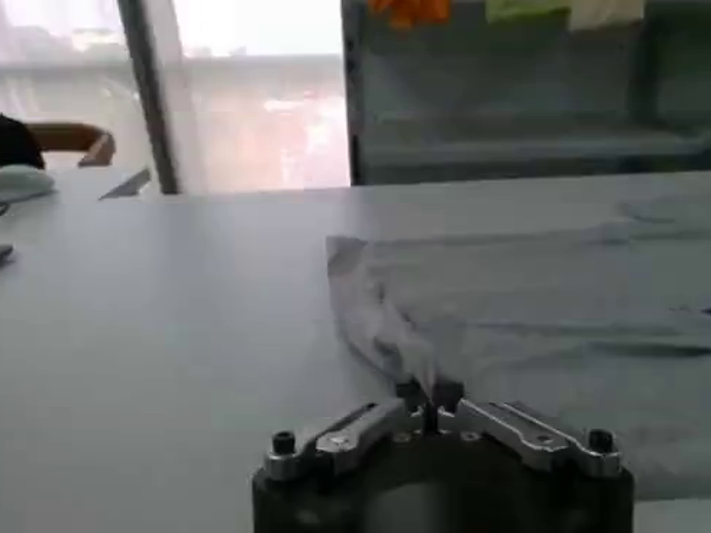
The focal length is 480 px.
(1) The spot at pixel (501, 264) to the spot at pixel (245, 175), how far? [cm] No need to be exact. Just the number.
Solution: 158
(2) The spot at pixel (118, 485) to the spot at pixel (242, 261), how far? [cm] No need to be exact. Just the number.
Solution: 26
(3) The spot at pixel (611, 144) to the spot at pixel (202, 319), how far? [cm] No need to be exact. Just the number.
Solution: 119
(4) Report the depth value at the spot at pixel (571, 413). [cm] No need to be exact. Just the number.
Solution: 23
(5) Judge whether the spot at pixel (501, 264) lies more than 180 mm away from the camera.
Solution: yes
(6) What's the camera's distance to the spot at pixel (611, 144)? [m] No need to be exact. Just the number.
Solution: 1.19
